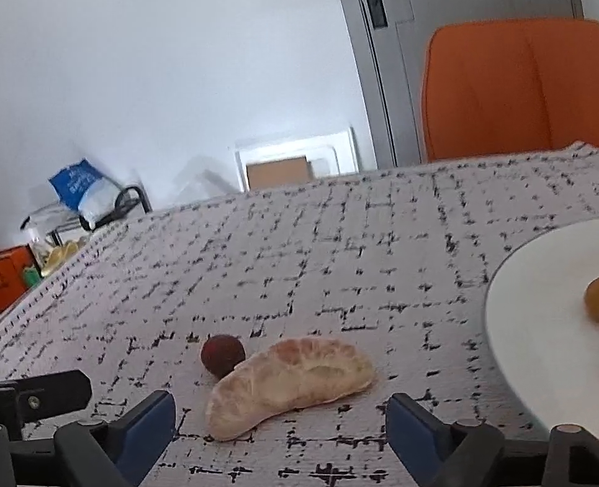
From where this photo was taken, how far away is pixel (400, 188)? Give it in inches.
roughly 18.3 in
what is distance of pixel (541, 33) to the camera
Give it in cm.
roughly 68.4 cm
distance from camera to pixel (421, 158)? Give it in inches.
roughly 66.5 in
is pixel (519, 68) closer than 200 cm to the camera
yep
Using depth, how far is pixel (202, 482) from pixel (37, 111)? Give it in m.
roughly 2.168 m
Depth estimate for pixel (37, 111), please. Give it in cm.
roughly 186.0 cm
